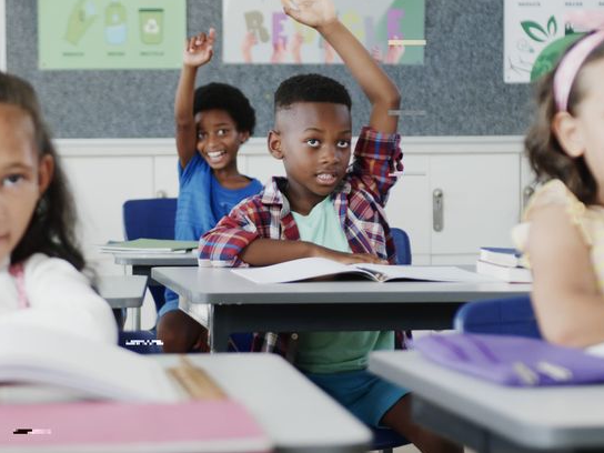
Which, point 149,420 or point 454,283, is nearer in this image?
point 149,420

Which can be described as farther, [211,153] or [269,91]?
[269,91]

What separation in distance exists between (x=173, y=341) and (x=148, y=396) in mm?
1760

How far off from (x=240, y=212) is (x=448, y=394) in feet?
4.80

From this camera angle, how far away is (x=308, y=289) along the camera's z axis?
185 cm

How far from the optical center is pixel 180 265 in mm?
2686

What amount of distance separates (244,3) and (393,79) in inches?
23.2

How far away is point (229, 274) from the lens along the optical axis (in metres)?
2.11

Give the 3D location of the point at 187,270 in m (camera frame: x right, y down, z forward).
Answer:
(-0.20, 0.08, 2.20)

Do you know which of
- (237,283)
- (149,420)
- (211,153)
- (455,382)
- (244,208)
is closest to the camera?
(149,420)

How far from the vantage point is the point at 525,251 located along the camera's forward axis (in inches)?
51.4

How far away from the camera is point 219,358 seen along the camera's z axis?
3.65ft

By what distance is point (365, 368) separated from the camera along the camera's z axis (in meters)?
2.18

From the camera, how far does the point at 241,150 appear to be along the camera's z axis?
4.21 metres

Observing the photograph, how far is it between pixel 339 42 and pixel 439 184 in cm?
211

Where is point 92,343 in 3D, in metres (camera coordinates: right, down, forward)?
(-0.15, 0.09, 0.91)

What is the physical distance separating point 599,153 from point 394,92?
1.12m

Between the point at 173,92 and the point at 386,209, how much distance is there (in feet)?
2.78

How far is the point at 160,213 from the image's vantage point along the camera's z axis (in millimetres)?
3323

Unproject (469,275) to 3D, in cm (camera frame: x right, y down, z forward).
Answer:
(28, 8, 208)

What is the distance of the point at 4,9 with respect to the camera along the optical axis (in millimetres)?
4234

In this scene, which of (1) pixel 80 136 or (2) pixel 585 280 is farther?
(1) pixel 80 136

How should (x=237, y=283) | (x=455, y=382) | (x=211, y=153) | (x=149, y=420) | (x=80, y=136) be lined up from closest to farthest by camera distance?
(x=149, y=420), (x=455, y=382), (x=237, y=283), (x=211, y=153), (x=80, y=136)
